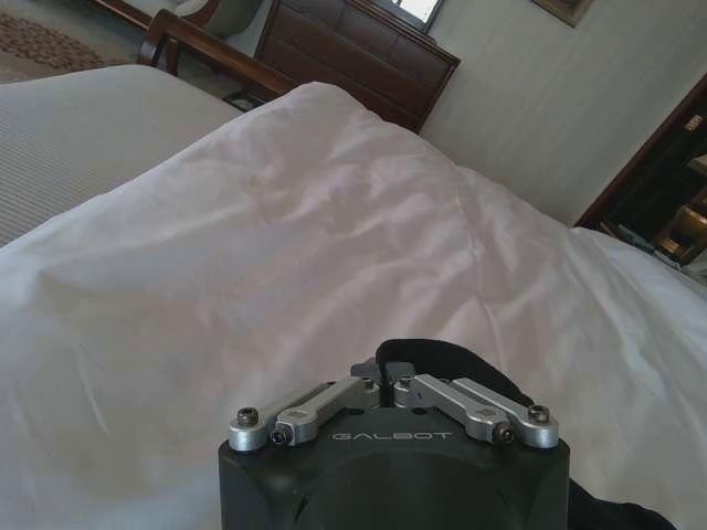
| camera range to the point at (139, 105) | 1043 mm |
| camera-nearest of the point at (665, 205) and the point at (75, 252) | the point at (75, 252) |
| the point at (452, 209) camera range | 917 mm |
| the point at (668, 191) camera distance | 2995 mm |
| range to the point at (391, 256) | 627 mm |
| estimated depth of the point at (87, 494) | 209 mm |
